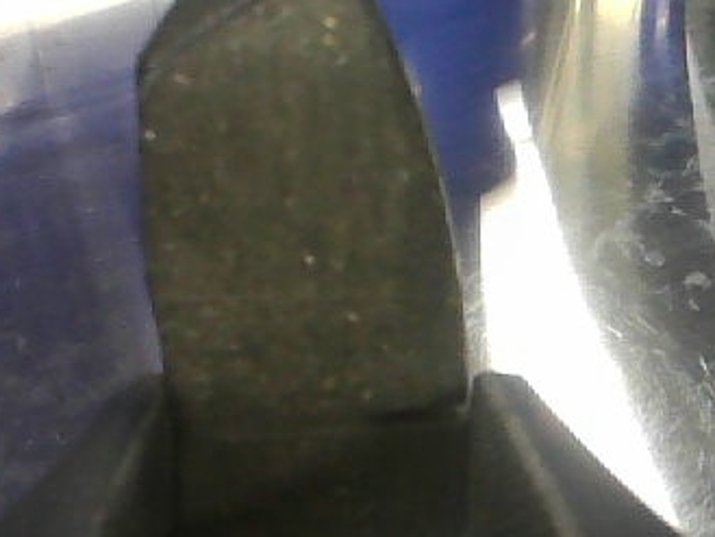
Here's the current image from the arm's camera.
Input: whether the spot at pixel <555, 375> is farther from the viewer than the spot at pixel <11, 138>
Output: No.
Input: Distance of the spot at pixel <287, 525> relative to the spot at pixel <287, 255>? A rough figure will do. Reply in plain English.
Output: The straight-line distance between the spot at pixel <287, 255> and the spot at pixel <287, 525> is 3 centimetres.
Input: How far does the spot at pixel <287, 525> lie from the point of view of this shot? A rough figure will do. Reply in plain English.
Output: Relative to the camera, the spot at pixel <287, 525> sits at a depth of 12 centimetres.
